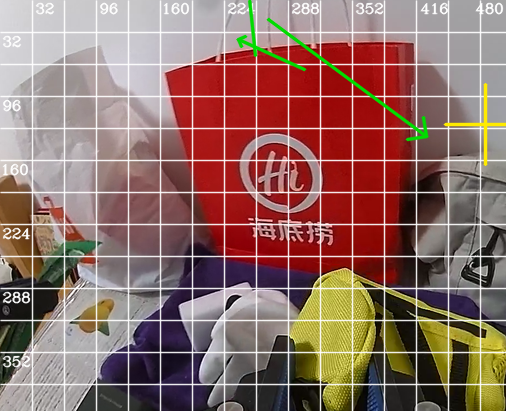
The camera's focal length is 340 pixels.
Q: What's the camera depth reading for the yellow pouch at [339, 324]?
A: Approximately 10.5cm.
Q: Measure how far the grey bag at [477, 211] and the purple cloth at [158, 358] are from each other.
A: Approximately 35.3cm.
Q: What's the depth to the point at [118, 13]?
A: Approximately 44.6cm.
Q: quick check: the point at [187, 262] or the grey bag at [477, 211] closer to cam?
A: The grey bag at [477, 211].
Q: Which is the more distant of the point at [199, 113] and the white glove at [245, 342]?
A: The point at [199, 113].
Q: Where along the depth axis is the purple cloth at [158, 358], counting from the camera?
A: Approximately 32.3cm.
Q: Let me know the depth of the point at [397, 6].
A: Approximately 30.2cm.
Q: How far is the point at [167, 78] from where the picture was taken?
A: Approximately 33.0cm.
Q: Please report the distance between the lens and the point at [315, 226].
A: Approximately 33.8cm.
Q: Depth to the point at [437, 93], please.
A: Approximately 32.9cm.
